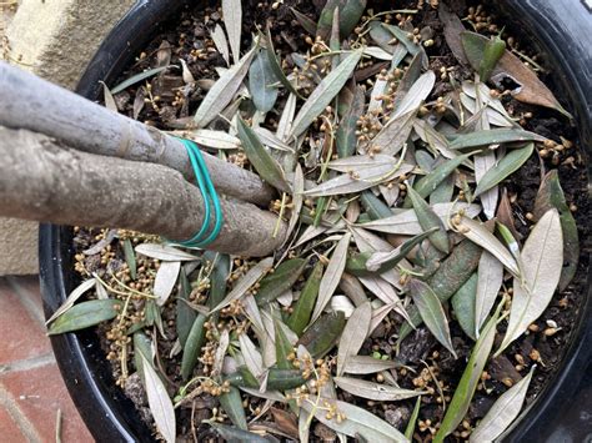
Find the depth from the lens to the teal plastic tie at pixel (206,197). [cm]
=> 46.8 centimeters from the camera.
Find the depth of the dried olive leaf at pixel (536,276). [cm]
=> 48.9 centimeters from the camera.
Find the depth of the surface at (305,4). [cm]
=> 56.0 centimeters from the camera.
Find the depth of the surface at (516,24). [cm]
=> 49.9 centimeters from the camera.
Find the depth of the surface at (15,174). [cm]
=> 36.0 centimeters from the camera.
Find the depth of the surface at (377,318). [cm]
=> 52.6 centimeters from the camera.
